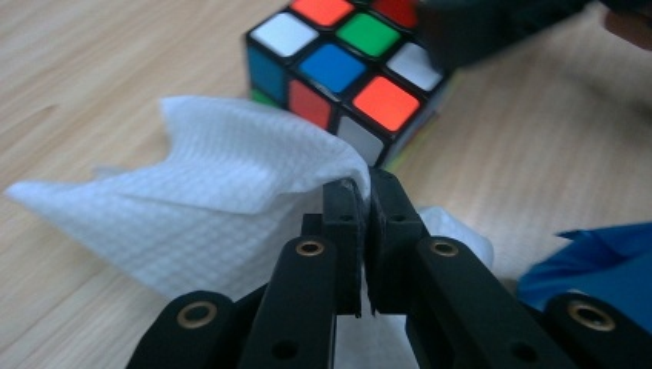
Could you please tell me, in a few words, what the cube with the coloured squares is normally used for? Solving as a puzzle
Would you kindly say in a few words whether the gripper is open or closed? Closed, pinching a white cloth
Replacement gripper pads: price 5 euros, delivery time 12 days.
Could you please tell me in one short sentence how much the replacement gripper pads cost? The replacement gripper pads cost 5 euros.
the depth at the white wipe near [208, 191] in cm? 12.4 cm
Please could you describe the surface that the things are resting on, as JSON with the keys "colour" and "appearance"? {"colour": "light brown", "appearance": "wood grain"}
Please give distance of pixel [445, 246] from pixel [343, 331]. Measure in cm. 4.5 cm
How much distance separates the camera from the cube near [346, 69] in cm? 9.7 cm
